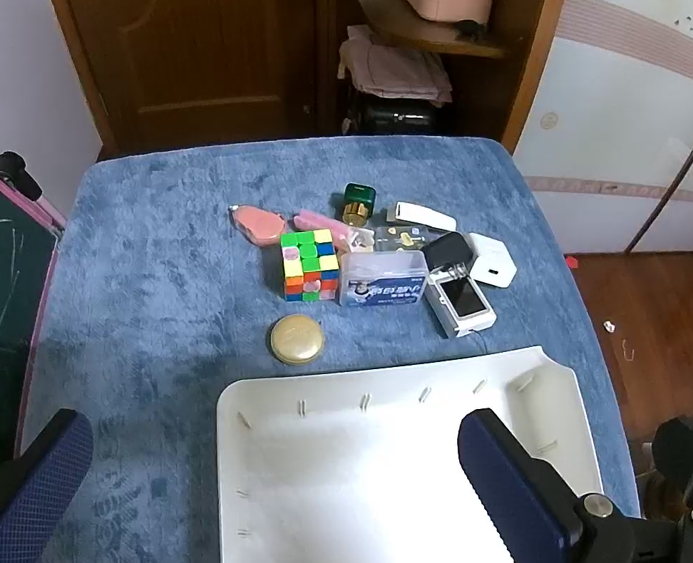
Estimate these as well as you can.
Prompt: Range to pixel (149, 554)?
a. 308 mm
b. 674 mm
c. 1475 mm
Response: a

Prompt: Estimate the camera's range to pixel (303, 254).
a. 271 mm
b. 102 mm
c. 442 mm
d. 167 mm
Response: c

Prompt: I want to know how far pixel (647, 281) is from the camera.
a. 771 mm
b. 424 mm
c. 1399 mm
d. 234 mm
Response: c

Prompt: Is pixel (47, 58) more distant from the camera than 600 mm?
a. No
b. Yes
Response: b

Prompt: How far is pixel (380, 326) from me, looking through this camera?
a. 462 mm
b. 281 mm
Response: a

